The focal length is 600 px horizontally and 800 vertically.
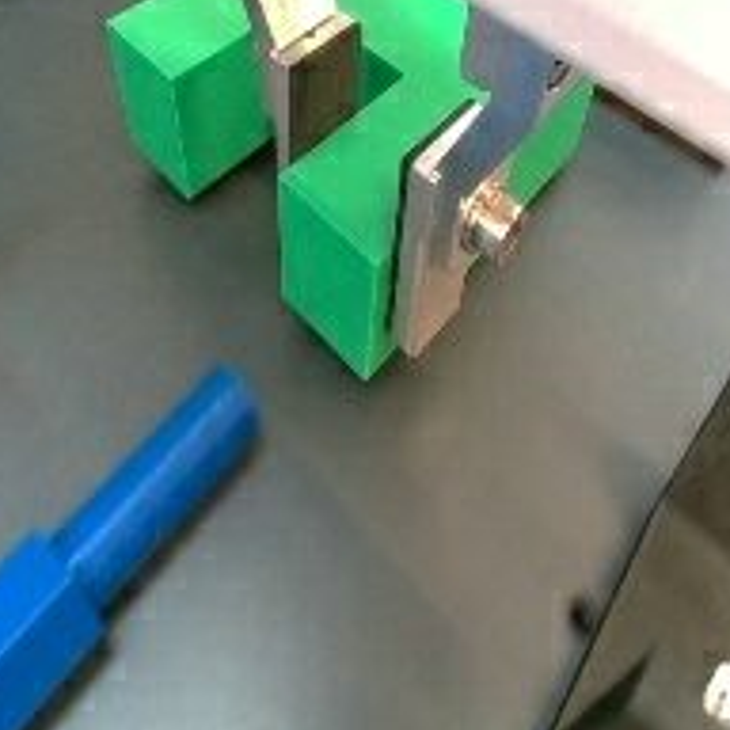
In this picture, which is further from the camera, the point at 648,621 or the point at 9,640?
the point at 648,621

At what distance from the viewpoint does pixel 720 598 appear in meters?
0.126

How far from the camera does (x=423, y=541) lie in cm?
13.4

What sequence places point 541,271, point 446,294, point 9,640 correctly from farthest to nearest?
point 541,271
point 446,294
point 9,640

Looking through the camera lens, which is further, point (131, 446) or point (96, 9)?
point (96, 9)

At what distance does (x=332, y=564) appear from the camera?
0.425 ft

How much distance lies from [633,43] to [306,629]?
97mm

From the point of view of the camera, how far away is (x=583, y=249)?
183 mm

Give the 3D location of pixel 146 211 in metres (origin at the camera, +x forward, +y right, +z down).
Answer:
(0.177, -0.066, -0.035)

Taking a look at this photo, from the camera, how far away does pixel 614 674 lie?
0.383 ft

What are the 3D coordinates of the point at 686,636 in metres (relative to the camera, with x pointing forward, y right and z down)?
(0.122, 0.064, 0.041)

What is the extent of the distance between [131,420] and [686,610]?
127 mm

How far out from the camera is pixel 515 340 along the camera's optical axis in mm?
164

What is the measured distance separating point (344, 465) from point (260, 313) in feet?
0.138

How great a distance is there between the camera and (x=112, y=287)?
162mm

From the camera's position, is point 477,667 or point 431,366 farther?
point 431,366

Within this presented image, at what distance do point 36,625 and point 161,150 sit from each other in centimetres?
11.8

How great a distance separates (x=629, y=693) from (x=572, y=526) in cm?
6.5

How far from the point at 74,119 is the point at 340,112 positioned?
0.100m

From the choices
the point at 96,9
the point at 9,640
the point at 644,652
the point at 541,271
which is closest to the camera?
the point at 9,640

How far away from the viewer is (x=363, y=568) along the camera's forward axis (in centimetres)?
13.0

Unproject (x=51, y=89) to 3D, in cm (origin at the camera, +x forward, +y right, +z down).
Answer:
(20.3, -11.0, -7.3)

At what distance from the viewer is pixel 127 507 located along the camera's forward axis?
11.4 centimetres
